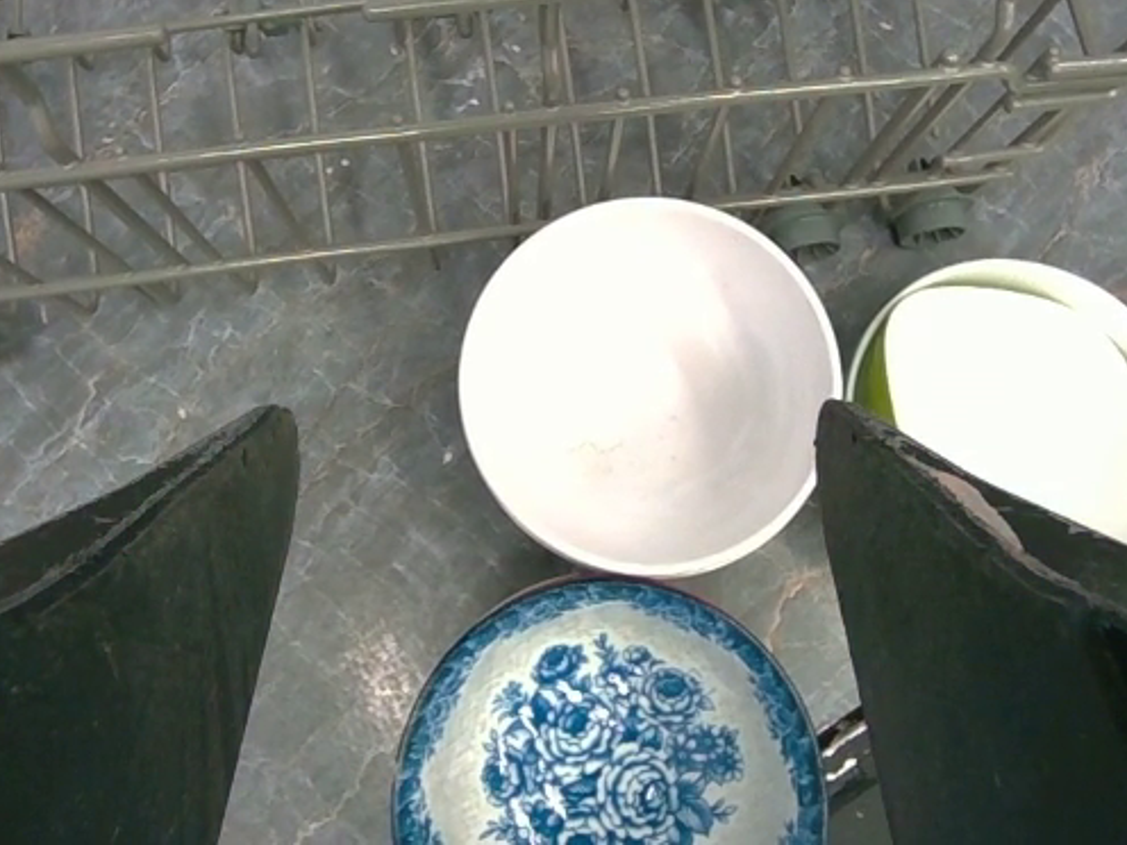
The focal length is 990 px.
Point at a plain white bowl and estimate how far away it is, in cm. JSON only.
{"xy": [646, 373], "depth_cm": 32.9}
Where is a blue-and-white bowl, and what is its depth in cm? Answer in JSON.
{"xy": [607, 721], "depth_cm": 31.3}
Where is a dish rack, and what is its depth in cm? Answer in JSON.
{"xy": [30, 55], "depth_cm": 20.4}
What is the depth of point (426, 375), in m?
0.393
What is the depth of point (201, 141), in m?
0.417
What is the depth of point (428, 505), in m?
0.380
